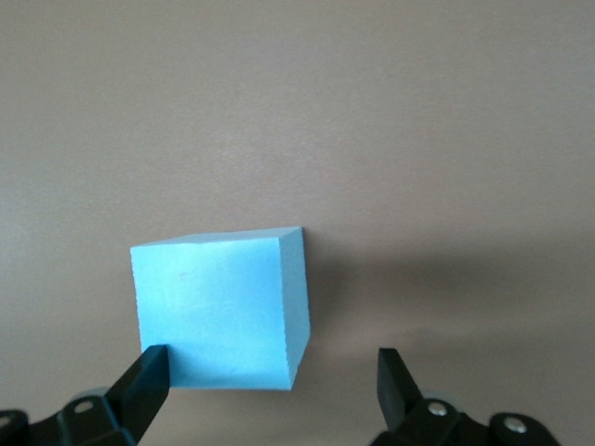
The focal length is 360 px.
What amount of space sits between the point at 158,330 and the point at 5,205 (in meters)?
0.154

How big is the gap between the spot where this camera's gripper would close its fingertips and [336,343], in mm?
41

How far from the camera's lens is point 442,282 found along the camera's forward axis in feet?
0.599

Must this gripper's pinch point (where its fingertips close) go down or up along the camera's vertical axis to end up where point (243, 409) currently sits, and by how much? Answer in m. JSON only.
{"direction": "down", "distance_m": 0.044}

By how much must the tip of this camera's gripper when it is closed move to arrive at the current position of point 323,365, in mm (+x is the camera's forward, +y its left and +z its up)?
(29, -23, -16)

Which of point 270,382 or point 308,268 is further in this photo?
point 308,268

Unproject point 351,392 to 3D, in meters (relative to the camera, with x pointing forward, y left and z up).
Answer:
(0.191, -0.028, -0.090)

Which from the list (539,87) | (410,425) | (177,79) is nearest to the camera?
(410,425)

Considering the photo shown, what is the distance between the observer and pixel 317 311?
0.192 metres

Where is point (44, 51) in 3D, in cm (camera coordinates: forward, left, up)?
(20.8, 14.9, 10.1)

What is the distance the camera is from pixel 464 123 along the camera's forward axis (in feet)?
0.584

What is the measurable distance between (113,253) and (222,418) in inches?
4.46

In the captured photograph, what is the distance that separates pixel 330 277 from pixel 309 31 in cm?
12.9

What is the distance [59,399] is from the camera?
218mm

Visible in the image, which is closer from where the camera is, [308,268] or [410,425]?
[410,425]

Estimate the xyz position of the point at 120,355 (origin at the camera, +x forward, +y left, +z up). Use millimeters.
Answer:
(211, 106, -77)

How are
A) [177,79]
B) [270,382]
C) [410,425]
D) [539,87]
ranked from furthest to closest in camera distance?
[177,79]
[539,87]
[270,382]
[410,425]

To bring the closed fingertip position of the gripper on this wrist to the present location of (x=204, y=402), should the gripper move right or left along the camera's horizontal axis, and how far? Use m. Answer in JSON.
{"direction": "left", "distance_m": 0.044}

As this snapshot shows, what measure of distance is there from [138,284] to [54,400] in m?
0.143

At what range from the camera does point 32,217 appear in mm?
214

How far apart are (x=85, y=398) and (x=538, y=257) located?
0.652 feet

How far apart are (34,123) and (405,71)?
0.700 ft

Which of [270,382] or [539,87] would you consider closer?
[270,382]

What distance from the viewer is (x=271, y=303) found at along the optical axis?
0.133 metres

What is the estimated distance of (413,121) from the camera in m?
0.181

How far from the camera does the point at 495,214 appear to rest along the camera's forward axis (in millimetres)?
178

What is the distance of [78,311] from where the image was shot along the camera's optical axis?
0.213m
